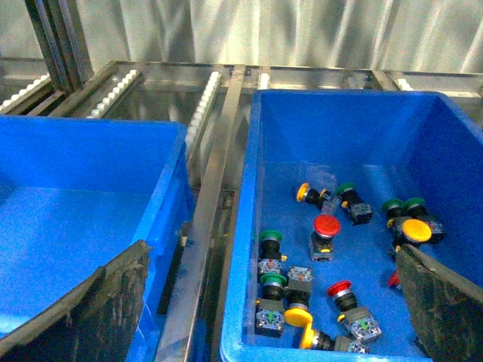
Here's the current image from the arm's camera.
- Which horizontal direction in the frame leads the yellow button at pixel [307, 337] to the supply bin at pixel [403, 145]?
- Right.
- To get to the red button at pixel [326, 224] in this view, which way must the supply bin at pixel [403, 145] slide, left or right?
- Left.
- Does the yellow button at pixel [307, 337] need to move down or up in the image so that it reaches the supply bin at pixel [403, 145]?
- Up.
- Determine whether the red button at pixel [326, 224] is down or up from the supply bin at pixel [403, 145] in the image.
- Down.
